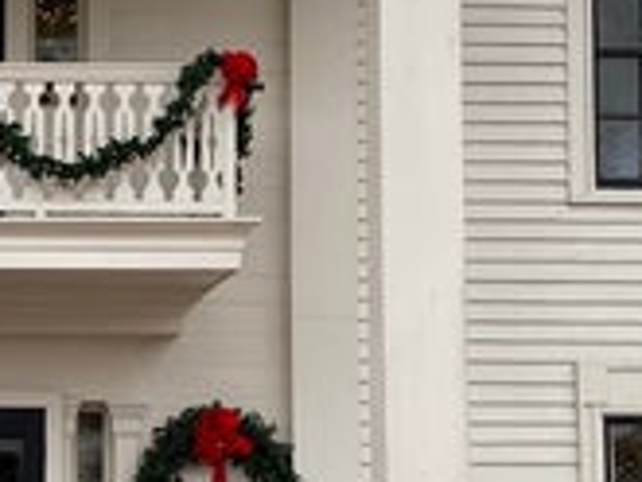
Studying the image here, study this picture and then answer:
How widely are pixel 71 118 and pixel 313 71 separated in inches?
73.7

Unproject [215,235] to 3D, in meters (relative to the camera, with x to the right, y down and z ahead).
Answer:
(-0.53, -0.03, 10.05)

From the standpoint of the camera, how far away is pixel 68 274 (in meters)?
10.2

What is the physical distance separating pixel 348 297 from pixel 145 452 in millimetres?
1442

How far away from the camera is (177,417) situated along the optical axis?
1109 centimetres

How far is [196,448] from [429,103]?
2.90m

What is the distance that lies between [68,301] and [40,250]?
113cm

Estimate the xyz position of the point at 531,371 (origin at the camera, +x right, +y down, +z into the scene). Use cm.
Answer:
(116, 73, 1154)

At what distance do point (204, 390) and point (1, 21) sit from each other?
240cm

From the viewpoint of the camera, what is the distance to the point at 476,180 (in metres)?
11.6

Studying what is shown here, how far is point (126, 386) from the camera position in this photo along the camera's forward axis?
36.6ft

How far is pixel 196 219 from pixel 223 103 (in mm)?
630

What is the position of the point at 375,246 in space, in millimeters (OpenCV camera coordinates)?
(235, 27, 9070)

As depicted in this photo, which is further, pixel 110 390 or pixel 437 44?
pixel 110 390

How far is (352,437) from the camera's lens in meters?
11.3

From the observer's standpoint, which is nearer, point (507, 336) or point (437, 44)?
point (437, 44)

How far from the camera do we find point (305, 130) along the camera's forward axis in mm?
11513

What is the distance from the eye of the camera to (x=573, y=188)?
11650mm

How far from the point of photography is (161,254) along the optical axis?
10.00m

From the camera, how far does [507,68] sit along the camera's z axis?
11727 millimetres
